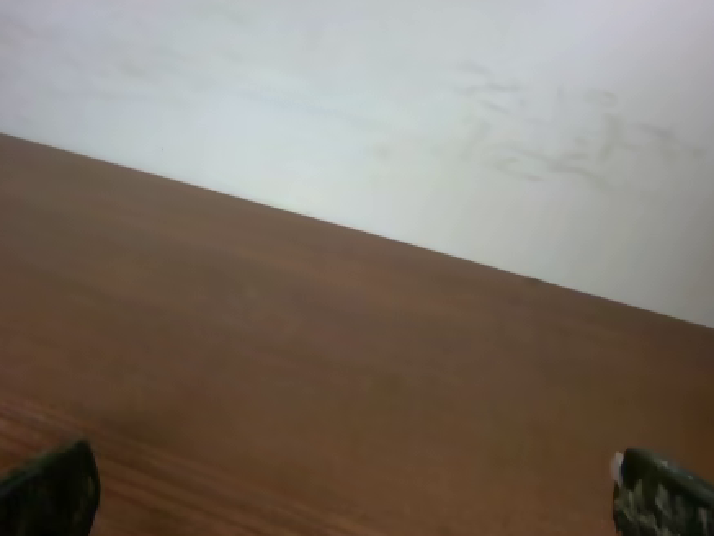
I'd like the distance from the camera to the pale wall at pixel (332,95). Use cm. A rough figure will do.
Close to 59cm.
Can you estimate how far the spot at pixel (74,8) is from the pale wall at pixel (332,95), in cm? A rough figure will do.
I'd say 31cm.
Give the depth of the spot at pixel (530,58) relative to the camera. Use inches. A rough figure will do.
About 21in from the camera.
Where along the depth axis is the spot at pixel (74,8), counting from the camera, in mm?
I'd estimate 607mm.
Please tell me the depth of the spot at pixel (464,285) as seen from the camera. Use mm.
Approximately 574mm.
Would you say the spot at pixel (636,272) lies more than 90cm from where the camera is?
No.
